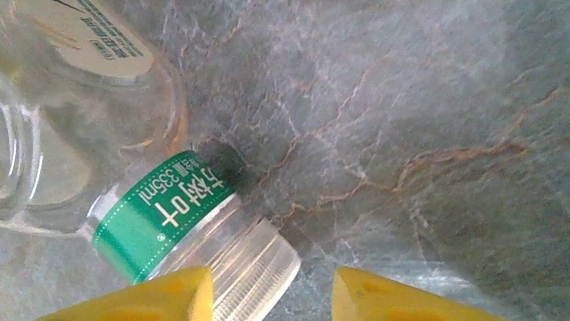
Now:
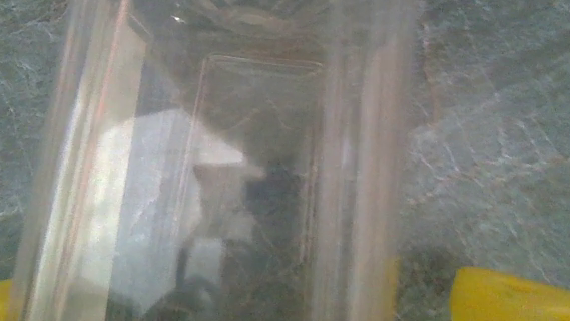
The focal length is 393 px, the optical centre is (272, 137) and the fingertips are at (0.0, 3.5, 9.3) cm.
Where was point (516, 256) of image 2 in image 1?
[304, 70]
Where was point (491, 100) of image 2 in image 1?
out of view
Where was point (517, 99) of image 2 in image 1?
out of view
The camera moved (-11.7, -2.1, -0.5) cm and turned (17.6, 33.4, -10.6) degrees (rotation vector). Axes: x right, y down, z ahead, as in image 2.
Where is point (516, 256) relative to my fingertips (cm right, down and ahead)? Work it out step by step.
Match in image 1: (304, 70)
Lens distortion: small
Without the rotation = (304, 70) rotated by (-17.6, -33.4, 10.6) degrees = (58, 178)
Shift in x = 58 - 516 = -458 px
Pixels from centre = 58 - 272 = -214 px
Depth = (focal length · move right - pixels from centre · move ahead) / shift = (393 · (-11.7) - (-214) · (-0.5)) / (-458) = (-4598.1 - 107) / (-458) = -4705.1 / (-458) = 10.3 cm
Right of the camera = (x - centre x) · depth / focal length = (516 - 272) · 10.3 / 393 = 6.4 cm
Down from the camera = (y - centre y) · depth / focal length = (256 - 137) · 10.3 / 393 = 3.1 cm
Offset = (right, down, depth) - fingertips = (6.4, 3.1, 10.3) - (0.0, 3.5, 9.3) = (6.4, -0.4, 1.0) cm
Would the fingertips close on that exact spot? no
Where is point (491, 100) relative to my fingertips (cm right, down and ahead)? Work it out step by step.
Match in image 1: out of view, so can't triangulate
Estimated depth ≈ 10.8 cm
Right of the camera = (x - centre x) · depth / focal length = (491 - 272) · 10.8 / 393 = 6.0 cm
Down from the camera = (y - centre y) · depth / focal length = (100 - 137) · 10.8 / 393 = -1.0 cm
Offset = (right, down, depth) - fingertips = (6.0, -1.0, 10.8) - (0.0, 3.5, 9.3) = (6.0, -4.5, 1.5) cm
Would the fingertips close on that exact spot? no
